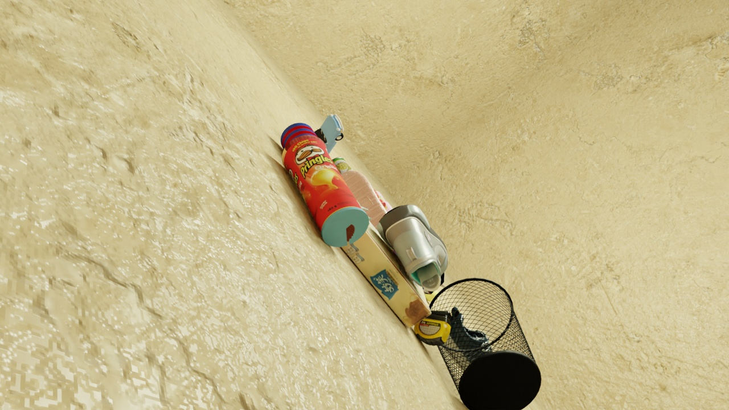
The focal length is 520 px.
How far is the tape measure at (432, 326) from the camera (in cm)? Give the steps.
Edge pixels: (413, 327), (451, 327)
Actual span across the view ≈ 7.0 cm
Apparent span = 451 − 413 = 38 px
Depth = focal length × actual span / apparent span = 520 × 7.0 / 38 = 95.8 cm
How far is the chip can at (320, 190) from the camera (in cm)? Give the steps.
Edge pixels: (300, 137), (355, 242)
Actual span across the view ≈ 20.4 cm
Apparent span = √((355 − 300)² + (242 − 137)²) = 119 px
Depth = focal length × actual span / apparent span = 520 × 20.4 / 119 = 89.1 cm
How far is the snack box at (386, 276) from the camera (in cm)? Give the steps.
Edge pixels: (358, 239), (422, 319)
Actual span across the view ≈ 19.4 cm
Apparent span = √((422 − 358)² + (319 − 239)²) = 102 px
Depth = focal length × actual span / apparent span = 520 × 19.4 / 102 = 98.9 cm
